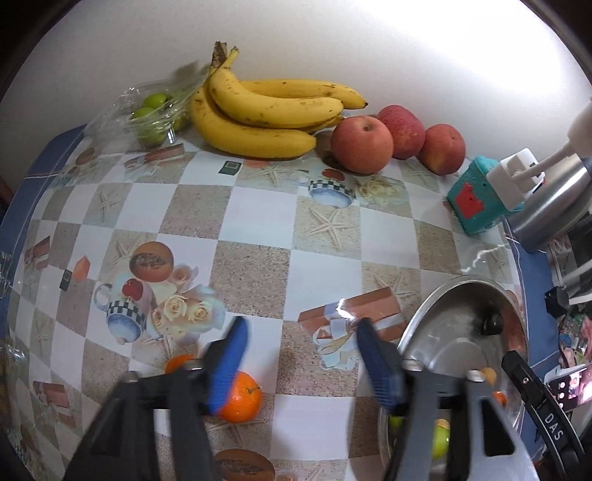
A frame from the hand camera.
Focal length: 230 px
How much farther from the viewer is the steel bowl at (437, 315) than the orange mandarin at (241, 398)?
approx. 65 mm
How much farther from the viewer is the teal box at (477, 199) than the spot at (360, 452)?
approx. 70 mm
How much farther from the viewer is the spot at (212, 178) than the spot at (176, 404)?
approx. 168 mm
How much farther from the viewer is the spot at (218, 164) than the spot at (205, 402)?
approx. 168 mm
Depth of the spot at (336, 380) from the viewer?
approx. 165 mm
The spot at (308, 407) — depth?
approx. 154 mm
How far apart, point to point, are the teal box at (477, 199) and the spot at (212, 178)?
approx. 313 mm
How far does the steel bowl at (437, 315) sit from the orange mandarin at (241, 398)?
approx. 186 mm
